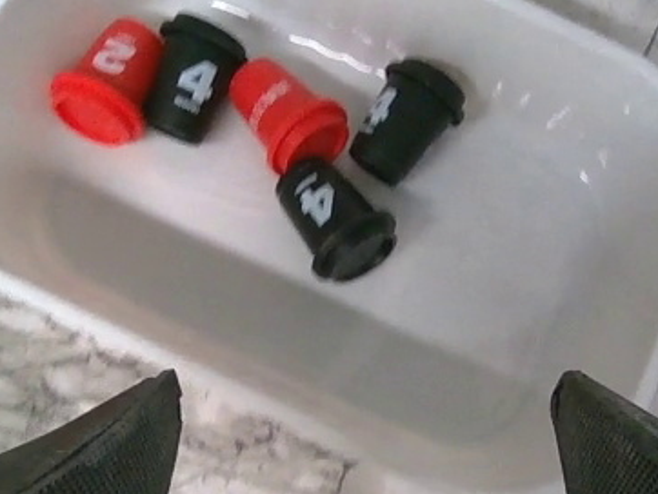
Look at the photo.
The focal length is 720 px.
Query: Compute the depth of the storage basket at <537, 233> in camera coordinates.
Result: 0.289 m
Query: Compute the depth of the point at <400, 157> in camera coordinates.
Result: 0.275 m
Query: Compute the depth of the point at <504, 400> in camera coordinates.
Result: 0.272 m
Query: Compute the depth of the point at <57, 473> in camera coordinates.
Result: 0.093 m
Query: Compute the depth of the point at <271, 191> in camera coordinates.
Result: 0.293 m
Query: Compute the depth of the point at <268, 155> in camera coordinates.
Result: 0.272 m
